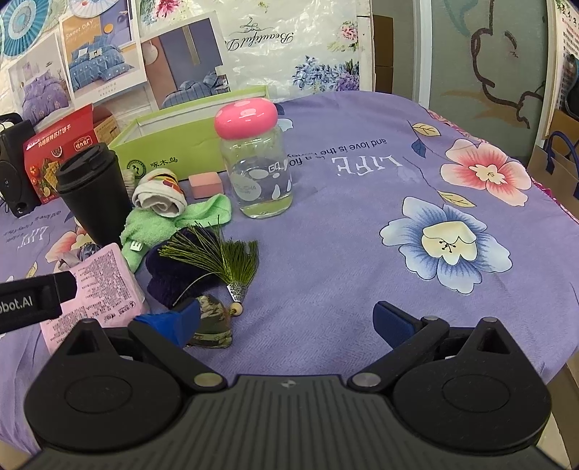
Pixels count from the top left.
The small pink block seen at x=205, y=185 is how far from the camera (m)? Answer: The small pink block seen at x=205, y=185 sits about 0.342 m away.
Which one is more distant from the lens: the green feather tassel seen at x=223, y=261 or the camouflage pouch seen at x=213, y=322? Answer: The green feather tassel is more distant.
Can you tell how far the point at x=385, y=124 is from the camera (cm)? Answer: I'd say 45.6 cm.
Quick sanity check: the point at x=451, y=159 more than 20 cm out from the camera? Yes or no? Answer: yes
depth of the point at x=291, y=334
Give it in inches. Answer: Somewhere near 7.4 in.
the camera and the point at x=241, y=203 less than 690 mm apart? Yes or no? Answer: yes
